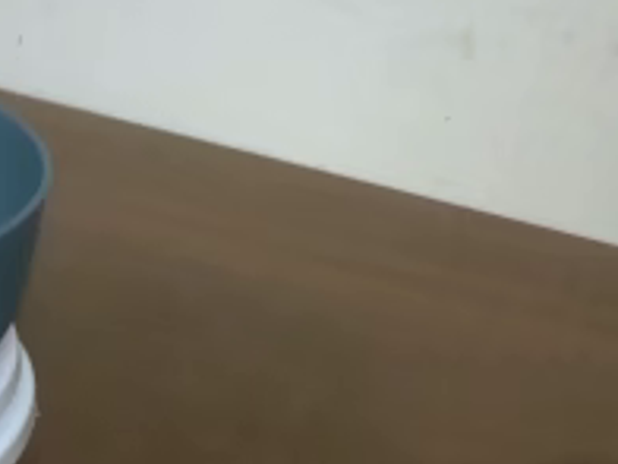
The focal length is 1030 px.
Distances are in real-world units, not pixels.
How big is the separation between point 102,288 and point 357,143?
0.205 m

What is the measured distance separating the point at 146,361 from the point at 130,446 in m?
0.056

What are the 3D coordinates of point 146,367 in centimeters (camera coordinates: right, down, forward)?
(-6.4, 5.6, 43.8)

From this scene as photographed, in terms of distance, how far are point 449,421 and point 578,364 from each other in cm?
8.9

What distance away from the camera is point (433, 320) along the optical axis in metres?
0.498

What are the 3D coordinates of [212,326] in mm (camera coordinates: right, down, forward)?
(-41, 43, 471)

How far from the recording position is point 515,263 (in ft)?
1.866

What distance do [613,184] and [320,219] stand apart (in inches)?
6.86

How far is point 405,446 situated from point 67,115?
355mm

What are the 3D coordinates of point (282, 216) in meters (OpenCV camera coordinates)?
(-0.012, -0.008, 0.583)

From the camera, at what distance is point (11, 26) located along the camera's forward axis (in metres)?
0.672

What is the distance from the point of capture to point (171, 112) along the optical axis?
66.2cm

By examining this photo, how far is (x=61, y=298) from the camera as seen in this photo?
478mm

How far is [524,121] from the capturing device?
1.955 feet

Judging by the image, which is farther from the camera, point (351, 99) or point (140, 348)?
point (351, 99)

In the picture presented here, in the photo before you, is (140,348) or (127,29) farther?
(127,29)

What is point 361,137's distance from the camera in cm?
63.1

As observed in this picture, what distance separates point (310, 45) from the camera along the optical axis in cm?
62.0

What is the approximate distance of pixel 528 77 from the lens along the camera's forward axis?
1.922ft

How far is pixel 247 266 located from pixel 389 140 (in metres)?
0.147
